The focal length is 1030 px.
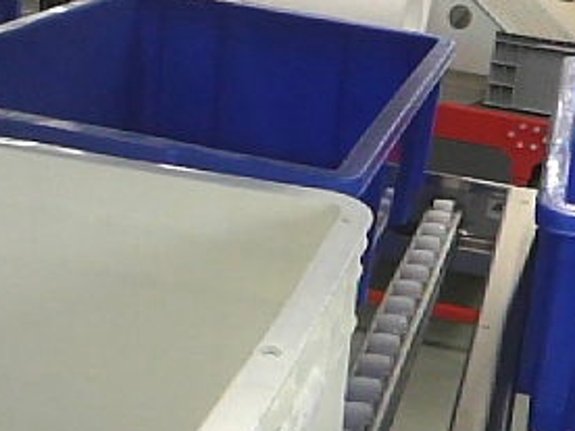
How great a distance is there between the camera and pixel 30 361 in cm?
51.1

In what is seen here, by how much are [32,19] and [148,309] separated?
532 millimetres

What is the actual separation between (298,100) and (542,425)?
1.695 feet

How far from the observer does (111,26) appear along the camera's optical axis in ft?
3.554

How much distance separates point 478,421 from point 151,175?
329mm

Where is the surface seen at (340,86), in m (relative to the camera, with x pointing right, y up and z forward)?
(0.057, 0.136, 1.096)

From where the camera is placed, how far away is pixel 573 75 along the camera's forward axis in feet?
3.319

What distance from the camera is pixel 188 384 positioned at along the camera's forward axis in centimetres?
49.3

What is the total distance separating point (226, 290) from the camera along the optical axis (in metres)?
0.472

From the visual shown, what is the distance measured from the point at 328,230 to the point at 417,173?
0.623 meters

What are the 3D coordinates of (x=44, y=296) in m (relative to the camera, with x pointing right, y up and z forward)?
(-0.113, -0.039, 0.497)

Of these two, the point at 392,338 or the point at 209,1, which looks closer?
the point at 392,338

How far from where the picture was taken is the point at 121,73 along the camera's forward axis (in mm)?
1110

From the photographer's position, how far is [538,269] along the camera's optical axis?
66.6 centimetres

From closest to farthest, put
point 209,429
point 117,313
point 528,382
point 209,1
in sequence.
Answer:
1. point 209,429
2. point 117,313
3. point 528,382
4. point 209,1

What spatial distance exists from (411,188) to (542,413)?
1.291ft

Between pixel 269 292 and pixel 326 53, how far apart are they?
662mm

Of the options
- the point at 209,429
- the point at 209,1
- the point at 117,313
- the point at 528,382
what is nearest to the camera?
the point at 209,429

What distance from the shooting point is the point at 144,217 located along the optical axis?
47.1cm

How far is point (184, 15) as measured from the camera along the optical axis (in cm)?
113.0

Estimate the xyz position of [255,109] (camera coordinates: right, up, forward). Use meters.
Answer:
(-0.033, 0.114, 1.125)

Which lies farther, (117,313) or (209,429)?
(117,313)
